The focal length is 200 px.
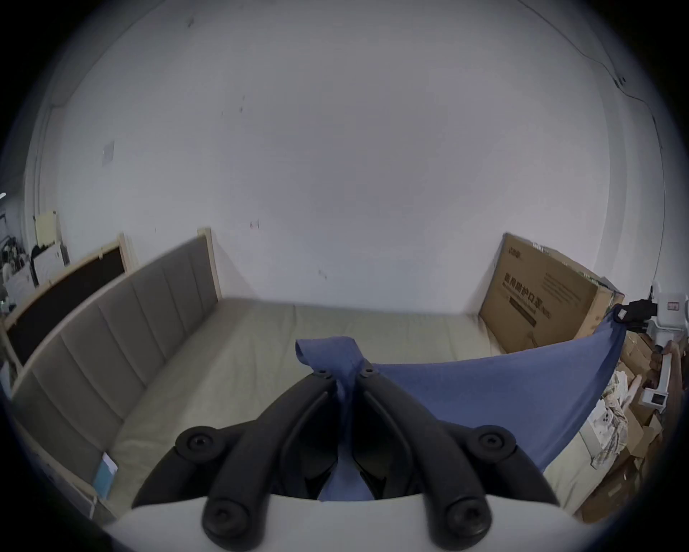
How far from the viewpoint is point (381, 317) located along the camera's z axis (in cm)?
96.5

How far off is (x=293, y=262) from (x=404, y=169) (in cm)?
65.1

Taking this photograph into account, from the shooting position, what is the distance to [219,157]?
721 millimetres

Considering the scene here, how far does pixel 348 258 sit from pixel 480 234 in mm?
675

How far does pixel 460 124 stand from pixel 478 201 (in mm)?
370

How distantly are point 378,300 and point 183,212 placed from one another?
1136mm

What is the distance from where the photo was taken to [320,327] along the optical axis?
86.9cm

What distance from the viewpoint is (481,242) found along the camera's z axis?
878mm

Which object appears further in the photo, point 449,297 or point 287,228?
point 449,297

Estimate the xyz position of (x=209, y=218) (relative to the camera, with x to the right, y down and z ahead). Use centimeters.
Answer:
(-67.5, -29.0, 84.5)

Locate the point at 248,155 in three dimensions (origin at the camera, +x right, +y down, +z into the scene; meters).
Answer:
(-0.423, -0.531, 0.728)

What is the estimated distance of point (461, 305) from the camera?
1032 millimetres

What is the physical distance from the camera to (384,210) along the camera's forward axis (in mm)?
834

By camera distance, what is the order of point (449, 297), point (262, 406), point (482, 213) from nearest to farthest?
point (262, 406) < point (482, 213) < point (449, 297)

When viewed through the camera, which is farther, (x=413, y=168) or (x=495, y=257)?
(x=495, y=257)

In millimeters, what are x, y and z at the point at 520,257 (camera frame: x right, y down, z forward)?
(841, -92, 738)

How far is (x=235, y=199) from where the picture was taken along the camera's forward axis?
2.662ft

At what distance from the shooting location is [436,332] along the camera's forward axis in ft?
2.880

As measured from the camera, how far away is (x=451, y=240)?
2.889 ft

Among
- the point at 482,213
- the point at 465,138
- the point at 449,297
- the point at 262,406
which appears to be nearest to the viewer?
the point at 262,406

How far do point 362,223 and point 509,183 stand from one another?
2.622ft

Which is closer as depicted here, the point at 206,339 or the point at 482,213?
the point at 206,339

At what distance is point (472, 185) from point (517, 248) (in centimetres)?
38.4
